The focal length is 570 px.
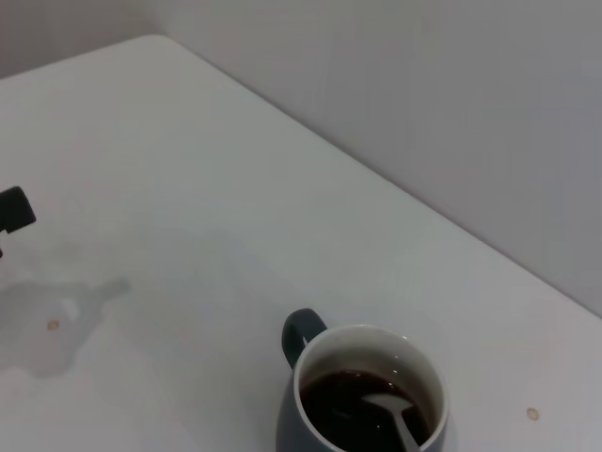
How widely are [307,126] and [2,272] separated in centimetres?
31.6

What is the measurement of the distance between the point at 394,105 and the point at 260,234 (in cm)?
16.0

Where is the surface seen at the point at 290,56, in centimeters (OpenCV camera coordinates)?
(-1.7, -16.7, 56.1)

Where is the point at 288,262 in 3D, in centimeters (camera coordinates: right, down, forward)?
(-1.5, 2.8, 45.9)

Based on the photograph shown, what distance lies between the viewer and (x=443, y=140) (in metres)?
0.470

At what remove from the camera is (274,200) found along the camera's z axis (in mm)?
512

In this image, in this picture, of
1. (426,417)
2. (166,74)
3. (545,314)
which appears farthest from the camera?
(166,74)

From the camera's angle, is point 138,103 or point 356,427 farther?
point 138,103

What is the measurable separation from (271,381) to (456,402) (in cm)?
12.5

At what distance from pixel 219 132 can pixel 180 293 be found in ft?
0.687

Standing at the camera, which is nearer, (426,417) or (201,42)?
(426,417)

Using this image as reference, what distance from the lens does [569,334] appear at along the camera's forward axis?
432 millimetres

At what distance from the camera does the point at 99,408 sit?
359mm

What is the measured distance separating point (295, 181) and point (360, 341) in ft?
0.781

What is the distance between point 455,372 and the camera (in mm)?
402

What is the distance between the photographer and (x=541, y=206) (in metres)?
0.432

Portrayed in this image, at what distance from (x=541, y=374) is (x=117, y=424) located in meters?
0.287

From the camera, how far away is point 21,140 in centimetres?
54.3

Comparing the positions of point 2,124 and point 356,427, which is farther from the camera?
point 2,124

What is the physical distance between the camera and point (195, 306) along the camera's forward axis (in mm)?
421

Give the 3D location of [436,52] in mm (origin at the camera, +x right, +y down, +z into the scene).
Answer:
(98, -132, 434)

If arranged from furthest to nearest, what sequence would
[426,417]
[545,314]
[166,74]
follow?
[166,74] > [545,314] > [426,417]

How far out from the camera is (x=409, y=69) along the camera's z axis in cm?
46.1
